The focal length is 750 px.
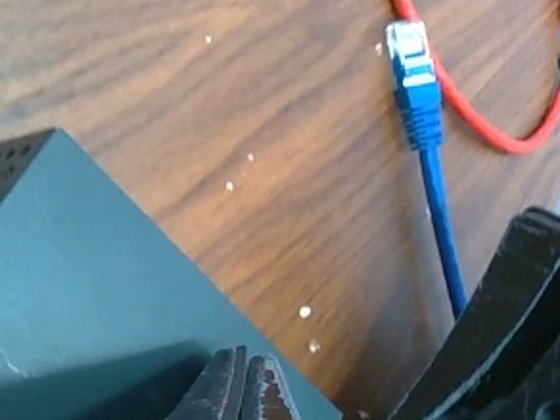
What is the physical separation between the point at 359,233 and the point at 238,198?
0.182ft

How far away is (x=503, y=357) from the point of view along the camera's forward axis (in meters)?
0.192

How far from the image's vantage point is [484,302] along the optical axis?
202 mm

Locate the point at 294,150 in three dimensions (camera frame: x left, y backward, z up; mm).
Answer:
(-4, -215, 17)

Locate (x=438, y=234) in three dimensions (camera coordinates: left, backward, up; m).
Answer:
(-0.056, -0.263, -0.009)

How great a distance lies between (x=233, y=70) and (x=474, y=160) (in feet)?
0.458

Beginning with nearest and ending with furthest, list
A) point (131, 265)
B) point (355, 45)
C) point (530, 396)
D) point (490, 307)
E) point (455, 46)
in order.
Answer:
point (131, 265) → point (530, 396) → point (490, 307) → point (355, 45) → point (455, 46)

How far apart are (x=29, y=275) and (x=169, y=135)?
0.220ft

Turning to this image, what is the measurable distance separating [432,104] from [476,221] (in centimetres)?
6.4

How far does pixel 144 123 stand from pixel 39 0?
0.035m

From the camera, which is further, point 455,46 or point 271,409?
point 455,46

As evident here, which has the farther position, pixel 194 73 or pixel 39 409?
pixel 194 73

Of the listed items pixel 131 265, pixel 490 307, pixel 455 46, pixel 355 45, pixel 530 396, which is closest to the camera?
pixel 131 265

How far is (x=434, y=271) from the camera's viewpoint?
271 millimetres

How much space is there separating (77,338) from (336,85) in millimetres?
134

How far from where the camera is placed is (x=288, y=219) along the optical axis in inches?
8.27

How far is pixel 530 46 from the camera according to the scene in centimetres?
35.9

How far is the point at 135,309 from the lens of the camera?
0.136 metres

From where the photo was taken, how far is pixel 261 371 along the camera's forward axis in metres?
0.133

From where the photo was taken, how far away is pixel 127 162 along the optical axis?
16.9 cm

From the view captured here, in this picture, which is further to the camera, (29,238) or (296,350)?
(296,350)

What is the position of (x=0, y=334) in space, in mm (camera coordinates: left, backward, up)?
(43, -116, -19)

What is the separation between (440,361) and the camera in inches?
7.82
